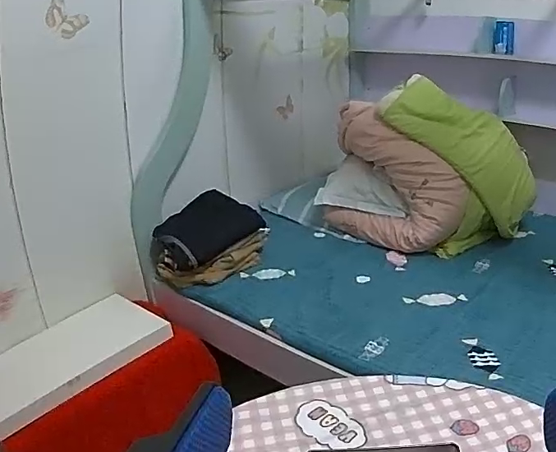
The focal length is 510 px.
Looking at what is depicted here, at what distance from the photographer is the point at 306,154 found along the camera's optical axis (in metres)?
2.090

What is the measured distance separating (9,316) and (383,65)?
5.733ft

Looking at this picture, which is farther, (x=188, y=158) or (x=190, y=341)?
(x=188, y=158)

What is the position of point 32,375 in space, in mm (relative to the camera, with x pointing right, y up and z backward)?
(-672, -373, -1191)

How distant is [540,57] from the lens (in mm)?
1552

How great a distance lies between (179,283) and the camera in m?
1.508

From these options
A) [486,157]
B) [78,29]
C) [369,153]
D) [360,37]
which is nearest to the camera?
[78,29]

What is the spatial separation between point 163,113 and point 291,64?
602mm

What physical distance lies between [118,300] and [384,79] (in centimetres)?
142.0

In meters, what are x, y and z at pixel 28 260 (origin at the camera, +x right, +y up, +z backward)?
(-0.733, -0.087, -1.336)

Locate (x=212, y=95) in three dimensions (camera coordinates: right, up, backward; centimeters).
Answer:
(-23.7, 44.4, -169.4)

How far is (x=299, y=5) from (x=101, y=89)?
89.3 centimetres

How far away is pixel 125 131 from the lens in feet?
4.912

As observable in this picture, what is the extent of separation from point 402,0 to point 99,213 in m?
1.468

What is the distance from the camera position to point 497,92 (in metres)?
1.763

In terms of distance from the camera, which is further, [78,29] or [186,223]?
[186,223]

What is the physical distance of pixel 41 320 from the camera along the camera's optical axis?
4.547 feet

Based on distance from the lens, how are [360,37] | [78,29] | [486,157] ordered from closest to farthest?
[78,29]
[486,157]
[360,37]

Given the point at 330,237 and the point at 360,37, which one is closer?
the point at 330,237

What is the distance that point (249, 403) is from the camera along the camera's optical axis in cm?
59.5

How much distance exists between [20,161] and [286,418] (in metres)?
1.092

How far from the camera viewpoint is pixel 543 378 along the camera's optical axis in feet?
3.071

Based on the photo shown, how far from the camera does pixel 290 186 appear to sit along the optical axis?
2065 mm
